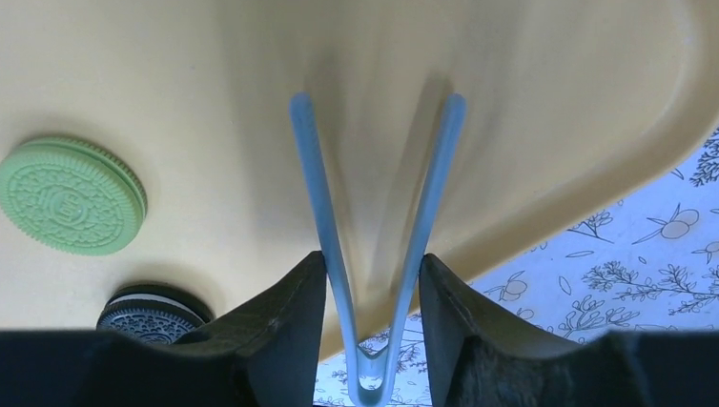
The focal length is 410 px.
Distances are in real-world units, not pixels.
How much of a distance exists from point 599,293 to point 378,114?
0.434 ft

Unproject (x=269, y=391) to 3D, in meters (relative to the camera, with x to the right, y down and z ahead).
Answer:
(-0.015, 0.031, 0.068)

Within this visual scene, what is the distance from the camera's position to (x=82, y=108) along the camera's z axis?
0.128 meters

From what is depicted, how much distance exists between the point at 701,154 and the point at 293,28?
5.62 inches

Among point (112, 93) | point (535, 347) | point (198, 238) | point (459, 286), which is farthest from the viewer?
point (198, 238)

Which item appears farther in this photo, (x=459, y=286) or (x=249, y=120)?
(x=249, y=120)

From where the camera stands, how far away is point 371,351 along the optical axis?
0.203 metres

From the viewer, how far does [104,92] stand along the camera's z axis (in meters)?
0.125

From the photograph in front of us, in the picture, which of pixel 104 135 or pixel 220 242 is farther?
pixel 220 242

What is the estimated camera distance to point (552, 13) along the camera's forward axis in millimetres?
111

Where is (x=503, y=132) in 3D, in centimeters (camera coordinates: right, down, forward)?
(4.7, -2.3, 13.2)

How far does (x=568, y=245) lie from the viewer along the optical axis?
163 mm

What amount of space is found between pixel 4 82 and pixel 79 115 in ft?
0.067

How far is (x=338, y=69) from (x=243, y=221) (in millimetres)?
67

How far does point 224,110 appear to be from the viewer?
128mm

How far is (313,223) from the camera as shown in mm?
154

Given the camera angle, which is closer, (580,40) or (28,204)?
(580,40)

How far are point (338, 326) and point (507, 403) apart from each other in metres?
0.138

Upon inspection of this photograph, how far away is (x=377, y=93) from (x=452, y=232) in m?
0.063

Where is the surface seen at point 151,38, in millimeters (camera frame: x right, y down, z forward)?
(-58, -46, 116)

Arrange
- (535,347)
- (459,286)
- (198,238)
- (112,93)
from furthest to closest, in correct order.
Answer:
(198,238), (112,93), (459,286), (535,347)

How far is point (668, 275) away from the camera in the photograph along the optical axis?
17.2 cm

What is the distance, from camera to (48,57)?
120mm
